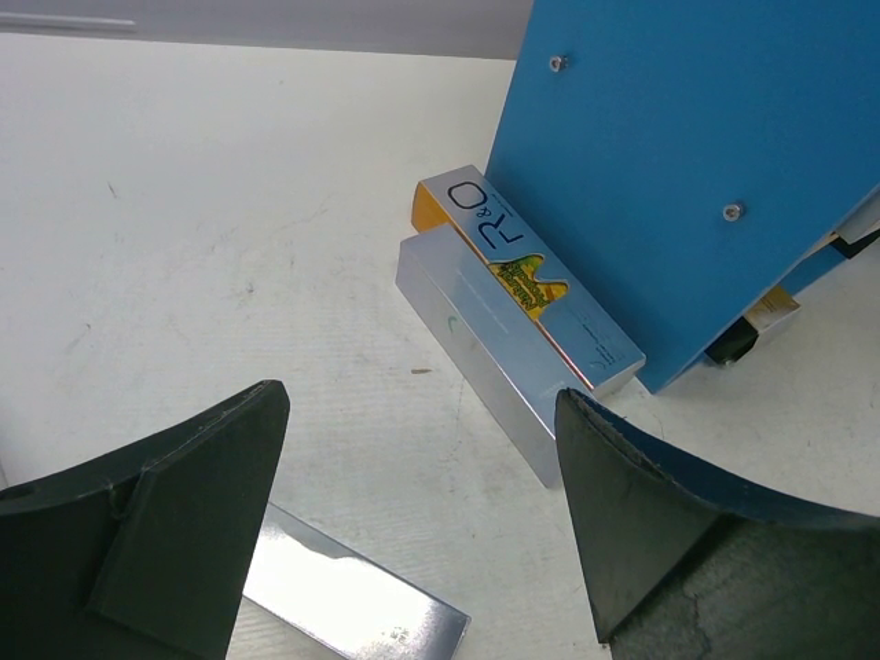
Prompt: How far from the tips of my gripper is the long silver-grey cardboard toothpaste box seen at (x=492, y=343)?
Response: Approximately 16.3 cm.

